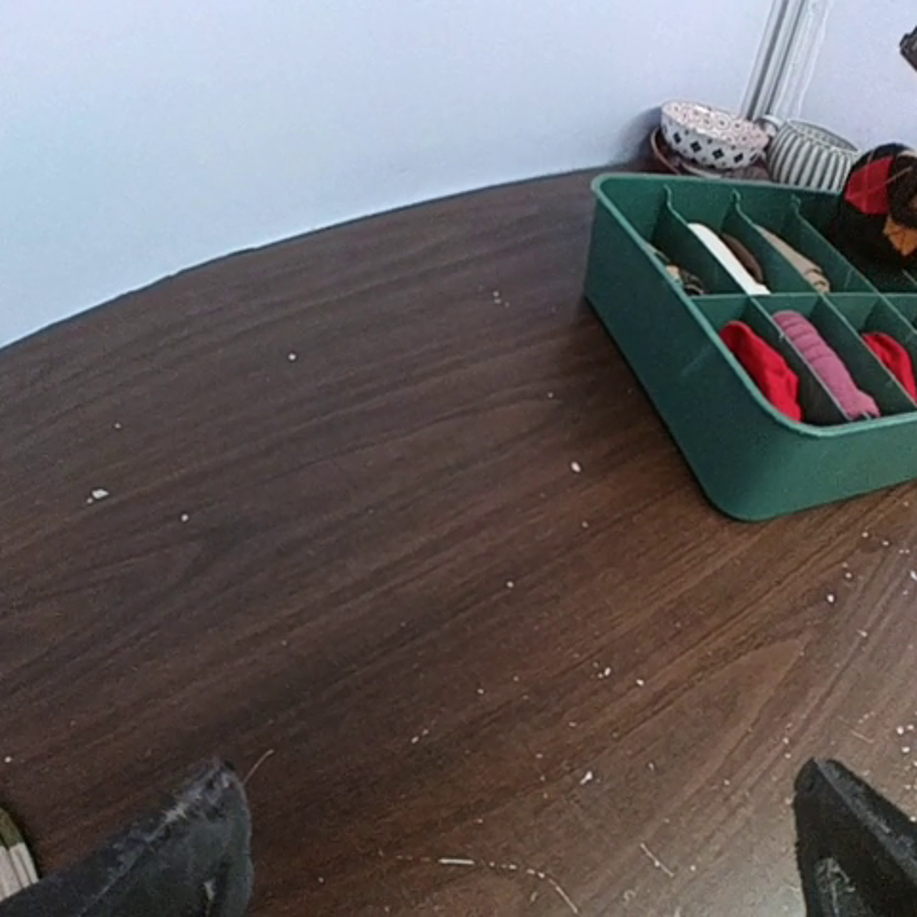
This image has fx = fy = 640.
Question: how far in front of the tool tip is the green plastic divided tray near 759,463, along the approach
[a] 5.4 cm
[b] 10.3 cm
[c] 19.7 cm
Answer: c

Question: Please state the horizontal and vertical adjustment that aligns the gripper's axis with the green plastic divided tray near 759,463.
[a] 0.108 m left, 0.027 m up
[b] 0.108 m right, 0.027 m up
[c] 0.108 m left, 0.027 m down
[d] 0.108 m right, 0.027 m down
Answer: d

